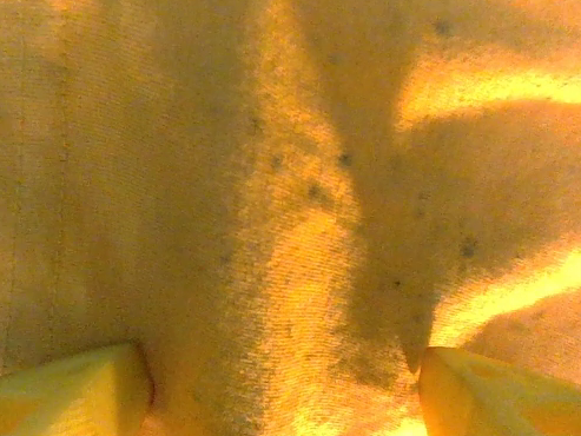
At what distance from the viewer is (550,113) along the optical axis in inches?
3.62

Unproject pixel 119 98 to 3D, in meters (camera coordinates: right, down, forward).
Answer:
(-0.030, -0.021, 0.077)

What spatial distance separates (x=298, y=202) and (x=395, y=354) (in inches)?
1.51

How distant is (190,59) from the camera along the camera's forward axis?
7.7 cm

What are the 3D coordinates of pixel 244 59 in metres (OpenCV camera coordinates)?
(-0.008, -0.027, 0.078)

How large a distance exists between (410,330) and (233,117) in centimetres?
5.5

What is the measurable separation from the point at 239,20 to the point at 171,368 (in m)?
0.07

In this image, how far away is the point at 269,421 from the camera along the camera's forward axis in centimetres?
9.1

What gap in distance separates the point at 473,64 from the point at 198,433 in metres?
0.09

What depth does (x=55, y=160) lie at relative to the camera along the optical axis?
7.7 centimetres

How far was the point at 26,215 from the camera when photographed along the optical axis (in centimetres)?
7.8

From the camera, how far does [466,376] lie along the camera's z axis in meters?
0.08

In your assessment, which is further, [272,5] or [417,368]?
[417,368]

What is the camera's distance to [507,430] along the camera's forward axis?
6.3cm

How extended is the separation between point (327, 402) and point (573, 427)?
0.04 metres

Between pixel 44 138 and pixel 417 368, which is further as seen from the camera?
pixel 417 368

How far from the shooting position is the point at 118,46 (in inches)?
2.98

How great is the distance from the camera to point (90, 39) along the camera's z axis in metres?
0.07

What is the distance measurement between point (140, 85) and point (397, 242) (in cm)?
5.6

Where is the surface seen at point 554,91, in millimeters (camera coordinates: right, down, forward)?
(51, -25, 90)

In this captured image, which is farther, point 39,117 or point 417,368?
point 417,368
